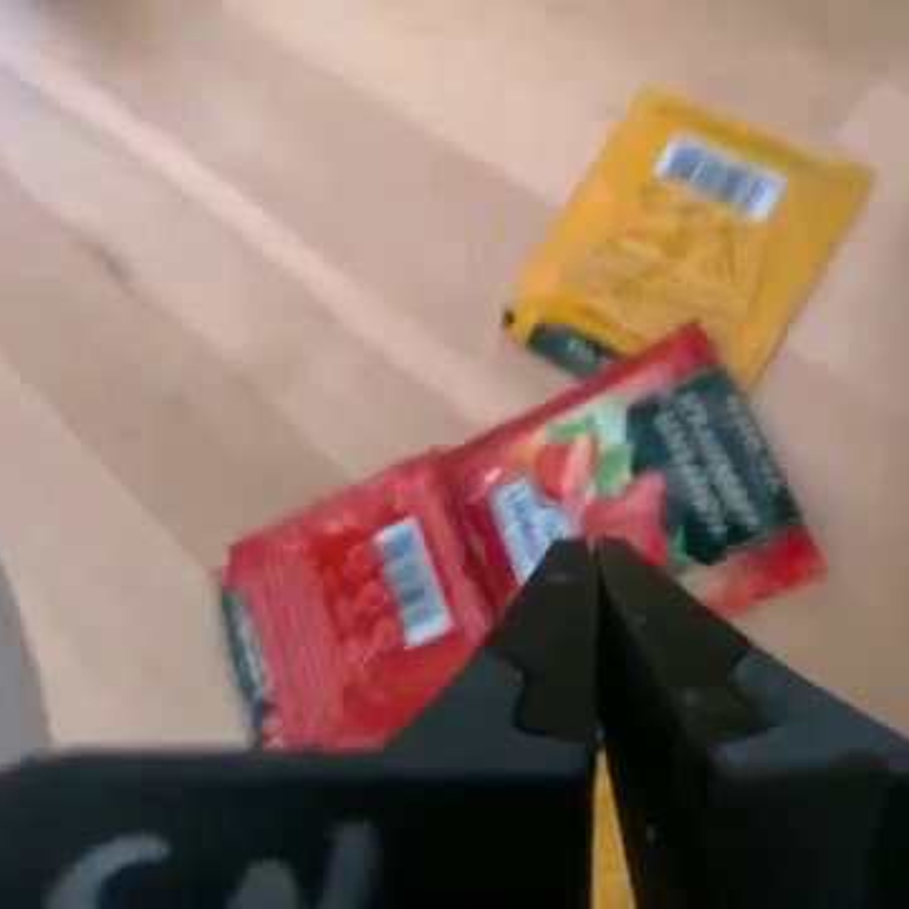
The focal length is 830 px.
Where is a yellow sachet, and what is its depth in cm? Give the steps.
Location: (710, 213)
Edge pixels: (620, 357), (756, 133)
Size in pixels = sqrt((756 - 620)**2 + (357 - 133)**2) = 262 px
True size ~ 6.6 cm
Depth = focal length * true size / size in pixels = 830 * 6.6 / 262 = 20.9 cm
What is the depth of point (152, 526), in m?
0.248
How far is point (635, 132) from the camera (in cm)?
21.4
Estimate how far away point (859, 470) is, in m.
0.185
